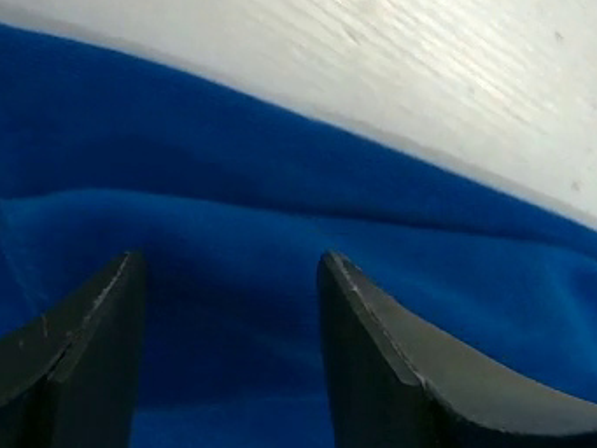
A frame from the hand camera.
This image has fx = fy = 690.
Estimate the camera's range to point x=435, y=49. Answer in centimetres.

Approximately 19.0 centimetres

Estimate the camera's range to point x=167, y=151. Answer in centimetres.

Approximately 18.0 centimetres

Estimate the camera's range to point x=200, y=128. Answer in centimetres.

Approximately 18.0 centimetres

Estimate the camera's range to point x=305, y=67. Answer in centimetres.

Approximately 18.7 centimetres

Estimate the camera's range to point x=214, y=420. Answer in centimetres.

Approximately 20.5 centimetres

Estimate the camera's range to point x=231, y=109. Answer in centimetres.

Approximately 18.1 centimetres

